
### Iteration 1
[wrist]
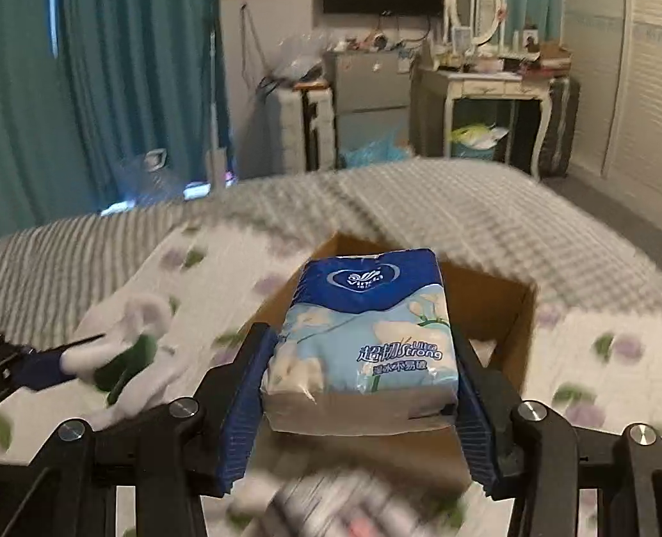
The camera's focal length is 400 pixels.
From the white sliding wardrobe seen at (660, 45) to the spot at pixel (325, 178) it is 217 cm.

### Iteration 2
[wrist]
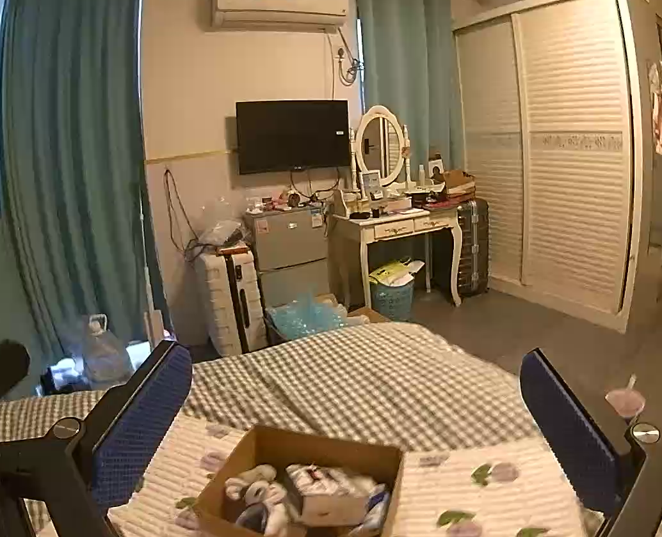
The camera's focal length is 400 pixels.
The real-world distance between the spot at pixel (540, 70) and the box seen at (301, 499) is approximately 254 cm.
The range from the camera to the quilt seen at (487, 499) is 47 cm.
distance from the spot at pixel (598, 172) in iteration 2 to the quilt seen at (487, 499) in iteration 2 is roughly 207 cm
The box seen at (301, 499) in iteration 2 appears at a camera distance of 41 cm.
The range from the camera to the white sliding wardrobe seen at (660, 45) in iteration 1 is 133 cm.
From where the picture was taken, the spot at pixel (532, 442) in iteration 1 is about 7 cm away.
